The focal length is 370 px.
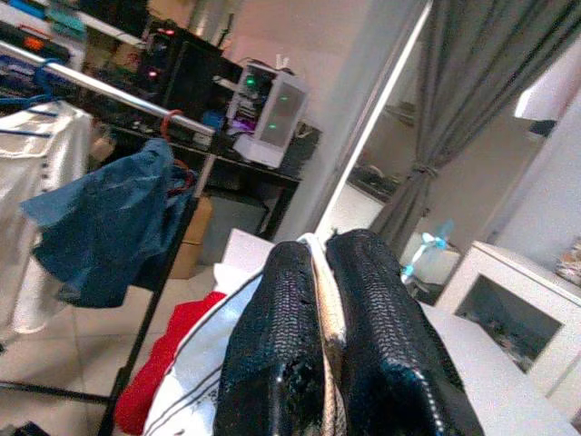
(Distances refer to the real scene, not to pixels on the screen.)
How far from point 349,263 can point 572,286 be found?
1401 millimetres

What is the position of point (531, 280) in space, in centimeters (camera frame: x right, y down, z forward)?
(69.7, 18.4, 104.9)

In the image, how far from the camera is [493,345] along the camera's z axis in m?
0.926

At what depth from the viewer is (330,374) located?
68 millimetres

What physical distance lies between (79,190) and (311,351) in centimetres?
75.3

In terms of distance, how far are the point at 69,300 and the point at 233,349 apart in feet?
2.850

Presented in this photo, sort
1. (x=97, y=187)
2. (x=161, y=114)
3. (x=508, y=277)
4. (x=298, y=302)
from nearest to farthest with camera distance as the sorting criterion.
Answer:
(x=298, y=302) → (x=97, y=187) → (x=161, y=114) → (x=508, y=277)

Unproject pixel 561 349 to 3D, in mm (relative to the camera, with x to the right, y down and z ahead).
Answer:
(733, 357, 984)

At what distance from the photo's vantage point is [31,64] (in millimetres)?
860

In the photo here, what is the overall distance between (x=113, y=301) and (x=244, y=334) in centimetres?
98.0

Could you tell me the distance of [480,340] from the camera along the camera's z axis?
0.930 meters

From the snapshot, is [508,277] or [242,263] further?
[508,277]

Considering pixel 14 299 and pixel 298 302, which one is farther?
pixel 14 299

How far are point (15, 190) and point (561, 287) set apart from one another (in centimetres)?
136.3

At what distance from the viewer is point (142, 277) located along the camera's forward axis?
40.36 inches

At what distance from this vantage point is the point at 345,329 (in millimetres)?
68

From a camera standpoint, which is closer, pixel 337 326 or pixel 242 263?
pixel 337 326

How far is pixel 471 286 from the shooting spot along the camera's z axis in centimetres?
117.8

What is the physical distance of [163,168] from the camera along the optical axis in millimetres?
831

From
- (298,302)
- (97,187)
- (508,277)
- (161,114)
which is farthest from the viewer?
(508,277)

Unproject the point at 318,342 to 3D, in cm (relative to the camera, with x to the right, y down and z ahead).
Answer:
(0.5, 2.2, 6.3)

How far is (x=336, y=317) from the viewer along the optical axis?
0.232 ft

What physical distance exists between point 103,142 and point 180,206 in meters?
0.231
